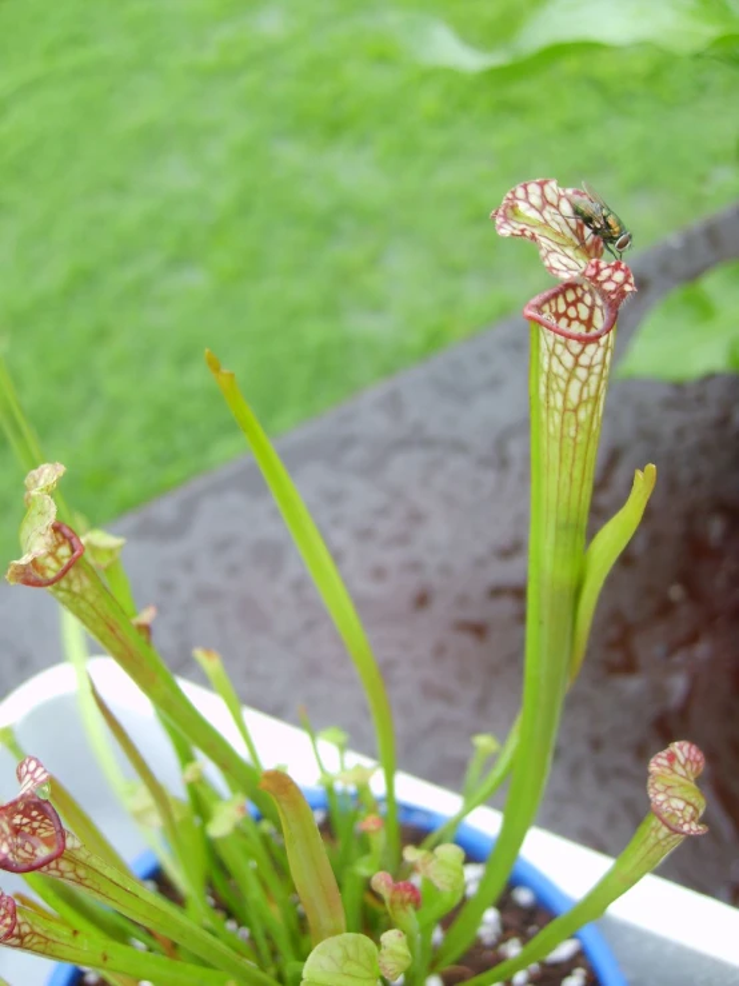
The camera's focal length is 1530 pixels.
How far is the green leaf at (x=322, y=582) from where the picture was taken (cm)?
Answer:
20.1 cm.
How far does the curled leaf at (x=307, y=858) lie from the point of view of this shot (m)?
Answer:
0.175 m.
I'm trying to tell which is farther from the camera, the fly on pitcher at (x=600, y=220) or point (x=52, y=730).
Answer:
Point (x=52, y=730).
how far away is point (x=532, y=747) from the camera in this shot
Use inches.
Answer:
7.6 in.
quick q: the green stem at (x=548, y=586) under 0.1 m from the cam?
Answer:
No.
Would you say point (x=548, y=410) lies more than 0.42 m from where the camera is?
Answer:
No.
